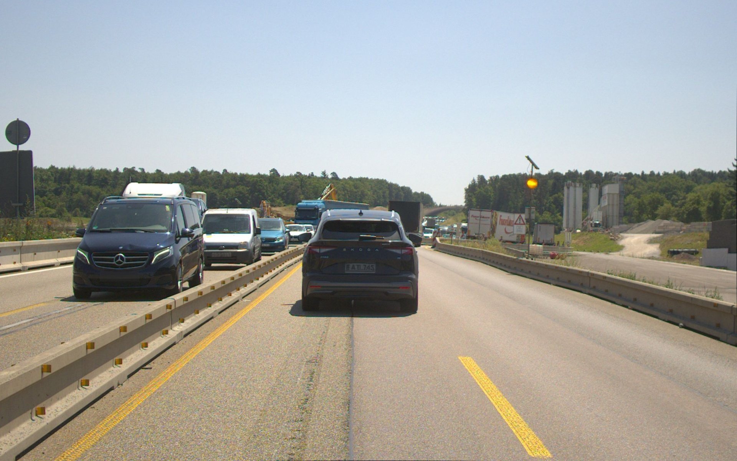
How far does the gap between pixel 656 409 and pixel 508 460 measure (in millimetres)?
2843

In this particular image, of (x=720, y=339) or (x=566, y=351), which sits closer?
(x=566, y=351)

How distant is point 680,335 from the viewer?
18.7 metres

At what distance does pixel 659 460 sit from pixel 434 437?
155 cm

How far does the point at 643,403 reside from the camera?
11.1 m

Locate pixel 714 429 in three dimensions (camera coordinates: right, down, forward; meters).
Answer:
(2.58, 1.50, 9.74)

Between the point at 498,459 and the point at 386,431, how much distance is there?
1127 millimetres

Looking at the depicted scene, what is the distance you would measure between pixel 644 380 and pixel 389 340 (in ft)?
13.1

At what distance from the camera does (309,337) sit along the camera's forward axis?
53.5 ft

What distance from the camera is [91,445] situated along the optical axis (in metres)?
8.62

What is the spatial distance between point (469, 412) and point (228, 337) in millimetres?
6452

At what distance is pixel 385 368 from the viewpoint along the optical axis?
13.0m

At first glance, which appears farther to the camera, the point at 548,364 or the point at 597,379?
the point at 548,364

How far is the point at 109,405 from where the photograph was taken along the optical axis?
10.5 metres

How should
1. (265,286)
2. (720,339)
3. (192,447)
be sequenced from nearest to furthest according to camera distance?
(192,447), (720,339), (265,286)

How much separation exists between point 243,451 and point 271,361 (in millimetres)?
5148

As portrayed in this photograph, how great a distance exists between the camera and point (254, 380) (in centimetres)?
1201

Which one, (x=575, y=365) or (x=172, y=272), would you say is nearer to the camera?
(x=575, y=365)

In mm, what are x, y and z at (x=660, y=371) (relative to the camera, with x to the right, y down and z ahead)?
(3052, 1495, 13633)

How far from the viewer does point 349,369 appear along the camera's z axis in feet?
42.3

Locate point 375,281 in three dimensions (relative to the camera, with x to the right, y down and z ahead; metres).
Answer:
(0.14, 0.80, 19.10)

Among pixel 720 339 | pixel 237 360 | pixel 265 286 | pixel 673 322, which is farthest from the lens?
pixel 265 286

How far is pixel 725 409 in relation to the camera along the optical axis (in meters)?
10.8
